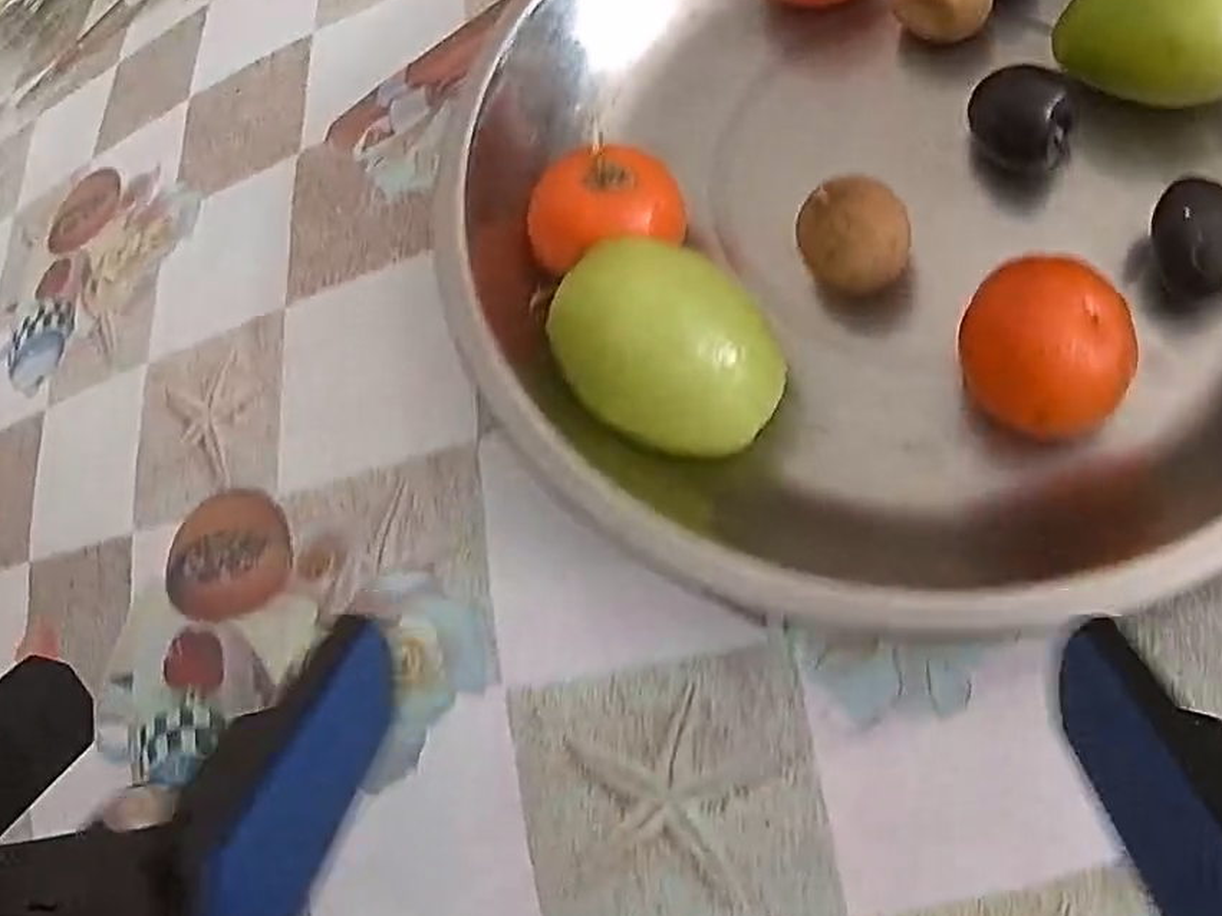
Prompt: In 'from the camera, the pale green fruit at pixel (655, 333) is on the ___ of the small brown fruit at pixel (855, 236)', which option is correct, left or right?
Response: Left.

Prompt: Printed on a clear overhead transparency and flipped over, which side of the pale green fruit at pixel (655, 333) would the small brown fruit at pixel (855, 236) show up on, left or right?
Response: Left.

